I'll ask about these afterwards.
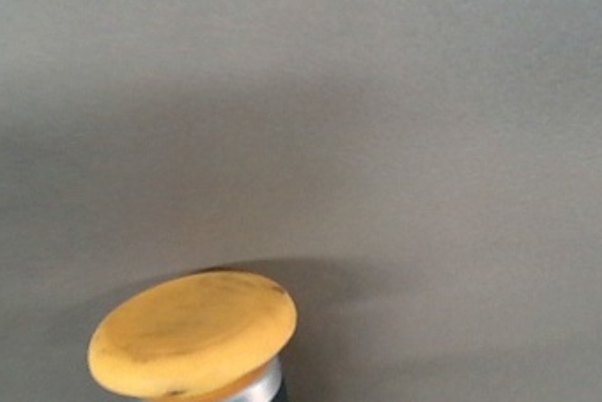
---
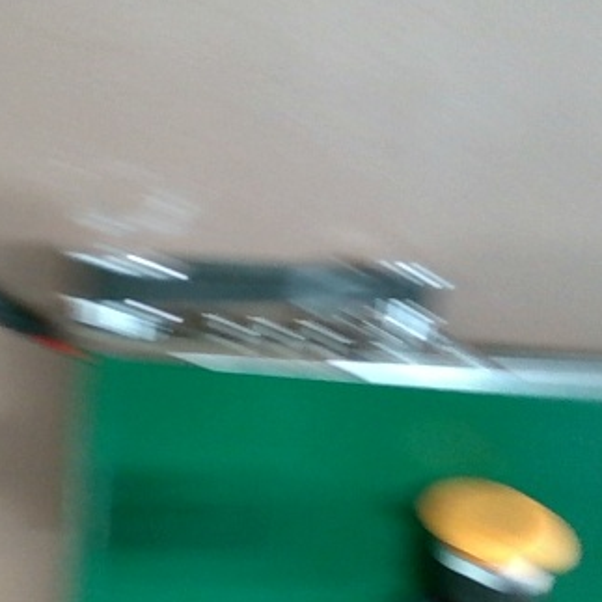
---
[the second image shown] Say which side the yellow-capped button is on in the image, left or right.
right
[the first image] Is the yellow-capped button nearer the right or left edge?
left
